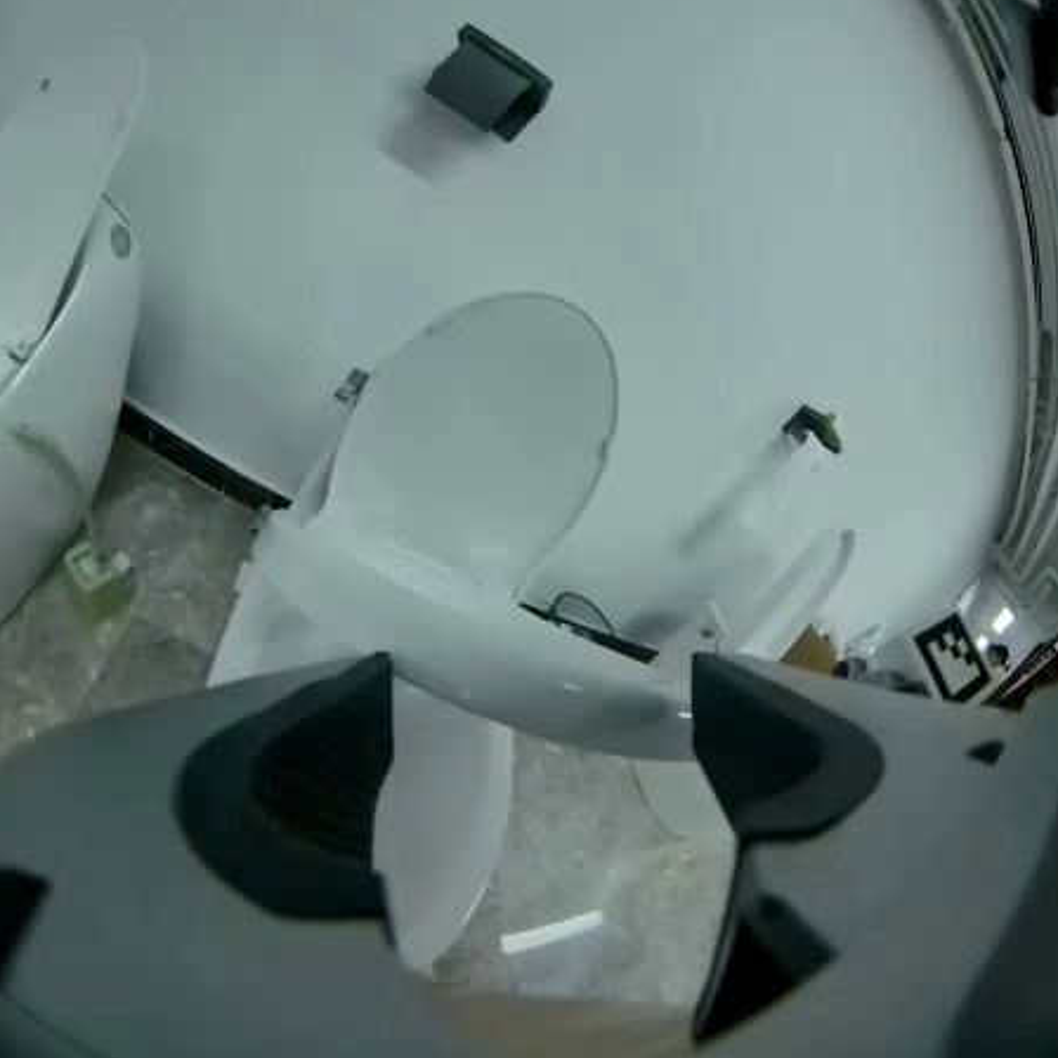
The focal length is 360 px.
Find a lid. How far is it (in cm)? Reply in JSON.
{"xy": [475, 447], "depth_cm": 47.3}
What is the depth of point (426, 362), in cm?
40.9
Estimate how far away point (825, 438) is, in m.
0.832
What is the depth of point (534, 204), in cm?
54.3
